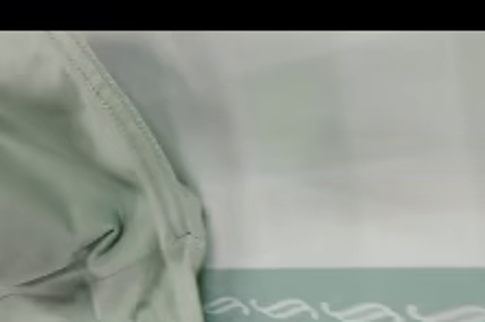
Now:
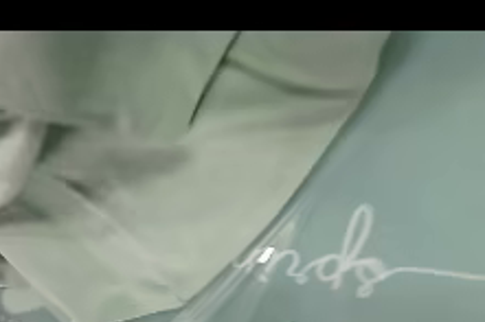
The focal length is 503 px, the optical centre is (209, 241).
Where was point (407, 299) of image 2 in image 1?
out of view
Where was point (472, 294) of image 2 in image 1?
out of view
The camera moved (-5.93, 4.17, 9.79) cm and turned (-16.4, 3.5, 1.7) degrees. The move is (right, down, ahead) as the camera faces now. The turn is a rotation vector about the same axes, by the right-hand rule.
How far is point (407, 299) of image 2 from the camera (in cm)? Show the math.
Same point in image 1: out of view, so can't triangulate
Depth ≈ 21.7 cm
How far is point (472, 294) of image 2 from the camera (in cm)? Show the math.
Same point in image 1: out of view, so can't triangulate
Depth ≈ 19.9 cm
